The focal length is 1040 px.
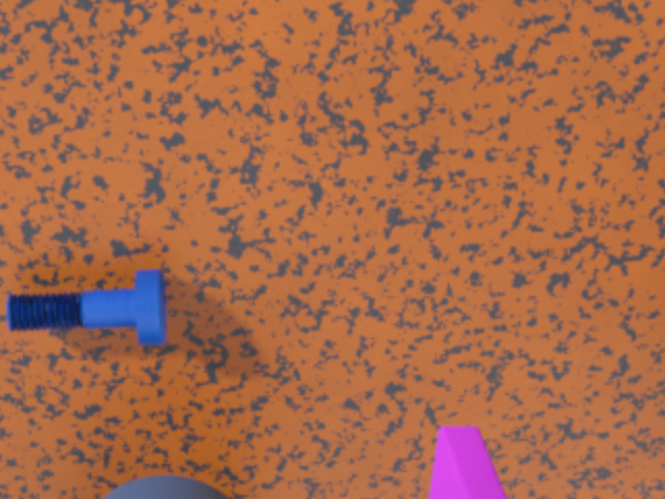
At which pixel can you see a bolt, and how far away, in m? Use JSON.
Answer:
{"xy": [96, 309], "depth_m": 0.302}

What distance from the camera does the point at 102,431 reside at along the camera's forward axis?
342mm

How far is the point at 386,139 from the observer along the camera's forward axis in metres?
0.31

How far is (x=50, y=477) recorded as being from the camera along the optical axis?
34.8cm

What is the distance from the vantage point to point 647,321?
0.35m

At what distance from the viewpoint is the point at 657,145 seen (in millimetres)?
317

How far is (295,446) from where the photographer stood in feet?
1.16

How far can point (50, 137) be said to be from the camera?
0.29m

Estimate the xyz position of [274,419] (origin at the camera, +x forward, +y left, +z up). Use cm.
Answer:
(34.7, 2.0, -5.7)

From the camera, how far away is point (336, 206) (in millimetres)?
314

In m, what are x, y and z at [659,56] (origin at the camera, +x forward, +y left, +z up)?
(0.305, -0.091, 0.054)
